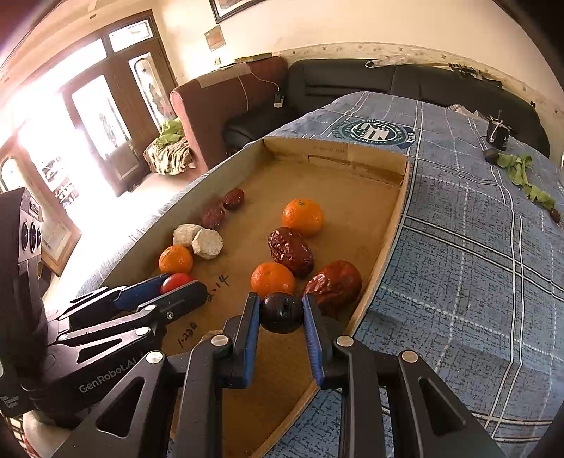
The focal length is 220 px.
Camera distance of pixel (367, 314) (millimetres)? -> 140 millimetres.
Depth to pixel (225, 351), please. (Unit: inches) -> 2.8 inches.
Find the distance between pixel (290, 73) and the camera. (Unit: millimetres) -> 1264 millimetres.
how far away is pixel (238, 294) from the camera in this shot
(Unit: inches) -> 6.6 inches.
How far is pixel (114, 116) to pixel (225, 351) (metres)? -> 3.342 metres.
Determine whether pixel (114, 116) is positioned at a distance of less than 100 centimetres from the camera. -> No.
